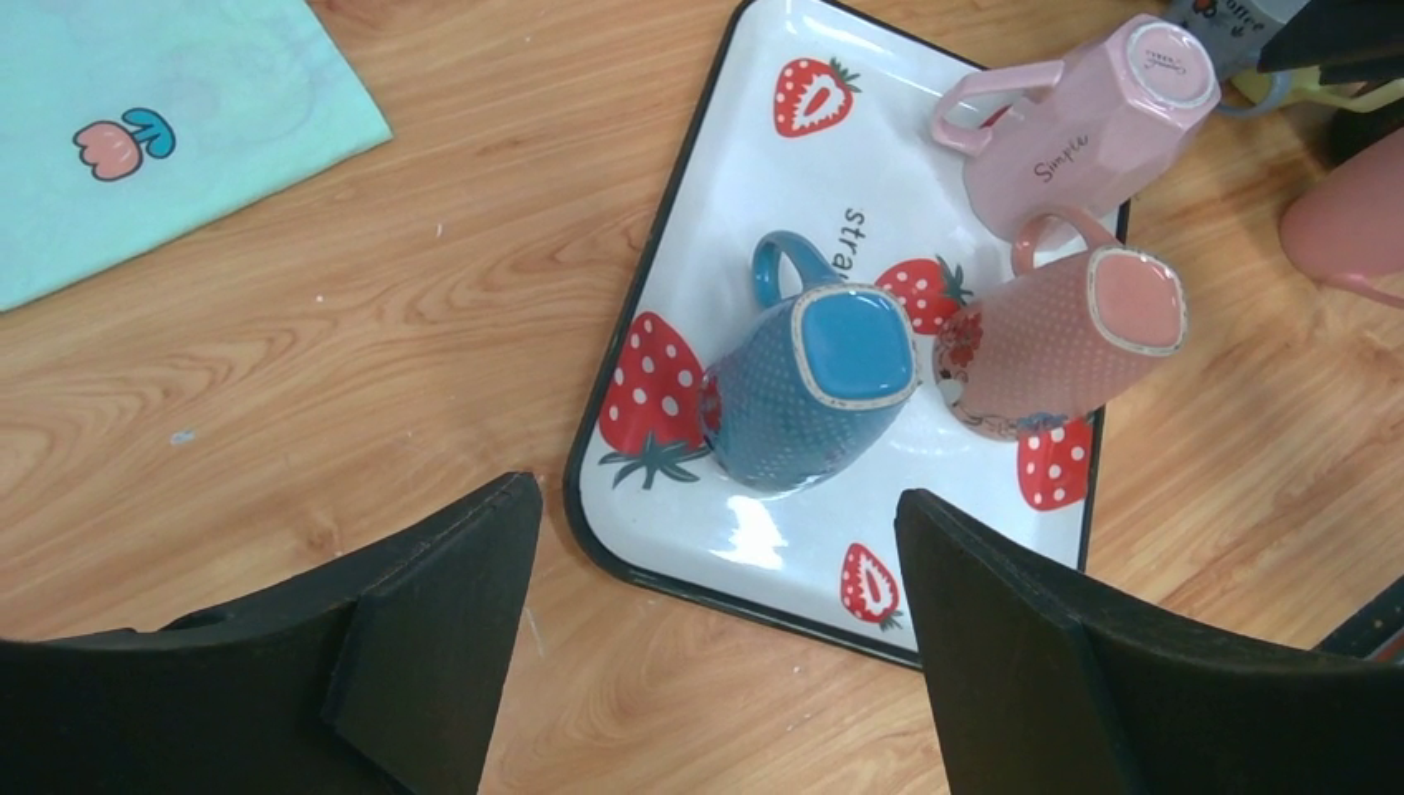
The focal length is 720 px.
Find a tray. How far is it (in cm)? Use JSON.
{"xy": [835, 174], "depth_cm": 41.0}
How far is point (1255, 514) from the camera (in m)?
0.419
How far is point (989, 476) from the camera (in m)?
0.384
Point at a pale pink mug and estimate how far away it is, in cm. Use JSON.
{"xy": [1343, 222], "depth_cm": 43.7}
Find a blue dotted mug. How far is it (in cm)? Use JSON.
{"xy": [807, 390], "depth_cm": 26.1}
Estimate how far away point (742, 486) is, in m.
0.353
